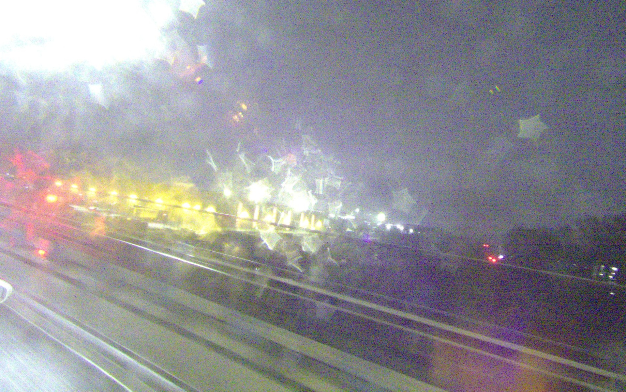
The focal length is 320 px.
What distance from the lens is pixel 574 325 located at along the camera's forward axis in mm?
48004

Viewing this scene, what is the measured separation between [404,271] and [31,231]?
232 inches

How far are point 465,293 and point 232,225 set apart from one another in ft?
222

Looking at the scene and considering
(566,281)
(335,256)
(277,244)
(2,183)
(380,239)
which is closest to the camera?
(566,281)

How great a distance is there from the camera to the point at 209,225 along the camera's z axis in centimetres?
732

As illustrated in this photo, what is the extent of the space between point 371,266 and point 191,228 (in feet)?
14.6

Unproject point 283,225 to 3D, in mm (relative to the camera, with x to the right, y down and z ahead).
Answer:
(-592, 378, 6235)

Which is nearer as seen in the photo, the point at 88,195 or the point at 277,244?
the point at 277,244

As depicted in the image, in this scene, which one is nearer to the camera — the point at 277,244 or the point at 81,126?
the point at 277,244

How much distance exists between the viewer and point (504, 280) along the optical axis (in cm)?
449

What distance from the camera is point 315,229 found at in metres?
5.96

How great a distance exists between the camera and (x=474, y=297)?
6013 centimetres

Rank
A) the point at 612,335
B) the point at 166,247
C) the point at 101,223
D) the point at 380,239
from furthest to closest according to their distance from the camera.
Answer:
the point at 612,335, the point at 101,223, the point at 166,247, the point at 380,239

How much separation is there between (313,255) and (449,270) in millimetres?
2319

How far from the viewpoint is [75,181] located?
10630 millimetres

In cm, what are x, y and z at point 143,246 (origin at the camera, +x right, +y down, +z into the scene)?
(-413, 96, 780)

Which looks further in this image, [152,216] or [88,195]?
[88,195]

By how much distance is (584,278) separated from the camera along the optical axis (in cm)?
408

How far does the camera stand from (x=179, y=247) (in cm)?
772

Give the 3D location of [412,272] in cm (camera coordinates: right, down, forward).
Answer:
(158, 105, 516)

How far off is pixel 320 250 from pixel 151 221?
4.93 metres

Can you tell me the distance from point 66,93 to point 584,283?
5315mm

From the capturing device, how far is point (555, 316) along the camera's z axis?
52.9 metres
